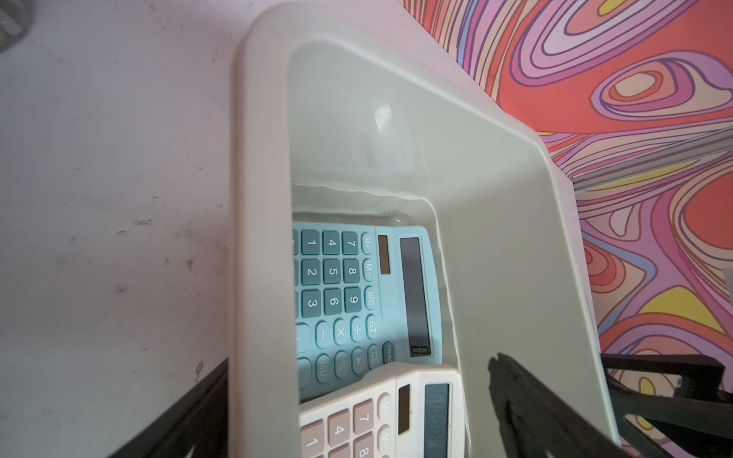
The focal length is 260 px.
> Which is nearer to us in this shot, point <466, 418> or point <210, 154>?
Point <210, 154>
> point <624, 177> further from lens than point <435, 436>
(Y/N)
Y
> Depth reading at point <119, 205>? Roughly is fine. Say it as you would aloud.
One hundred fifty-four millimetres
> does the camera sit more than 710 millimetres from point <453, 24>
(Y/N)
N
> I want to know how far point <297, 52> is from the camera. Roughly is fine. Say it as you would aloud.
Eighty-seven millimetres
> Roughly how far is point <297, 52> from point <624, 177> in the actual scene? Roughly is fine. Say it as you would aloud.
Nine hundred forty-three millimetres
